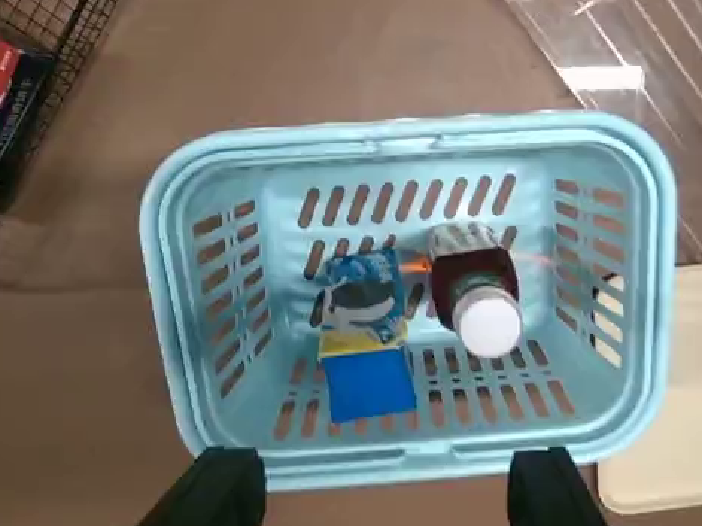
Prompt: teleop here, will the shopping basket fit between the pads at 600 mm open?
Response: yes

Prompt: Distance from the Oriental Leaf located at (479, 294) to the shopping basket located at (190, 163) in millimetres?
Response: 182 mm

